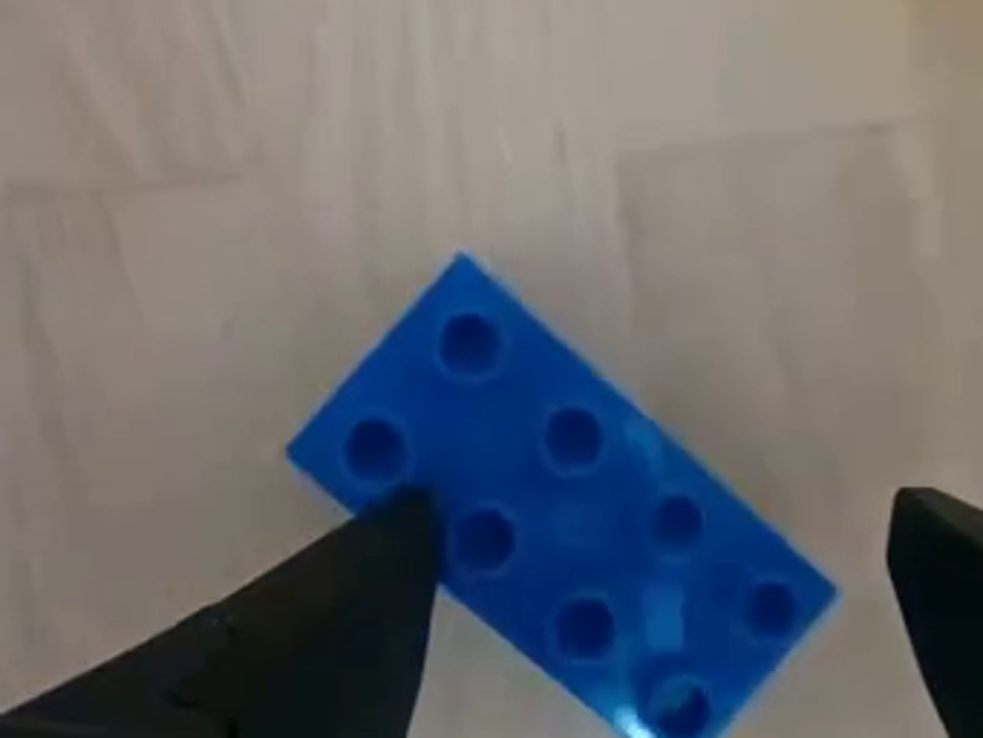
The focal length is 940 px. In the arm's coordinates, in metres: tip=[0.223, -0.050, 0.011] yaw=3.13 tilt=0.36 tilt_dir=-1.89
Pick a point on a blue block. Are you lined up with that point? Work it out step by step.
Blue block: at (563, 511)
Spot straight below the gripper: (661, 523)
Gap right in the image ≈ -0.011 m
Gap up in the image ≈ 0.001 m
Image right, in the arm's axes = (cos(yaw), sin(yaw)) = (cos(3.13), sin(3.13)) = (-1.000, 0.012)
Image up, in the arm's axes = (-sin(yaw), cos(yaw)) = (-0.012, -1.000)
Move = gap right * image right + gap up * image up = -0.011 * (-1.000, 0.012) + 0.001 * (-0.012, -1.000) = (0.011, -0.001) m
New position = tip + move = (0.223, -0.050) + (0.011, -0.001) = (0.234, -0.051) m
Distance to move = sqrt(0.011^2 + (-0.001)^2) = 0.011 m
Lined up (within 0.02 m)? 0.011 < 0.02, so yes
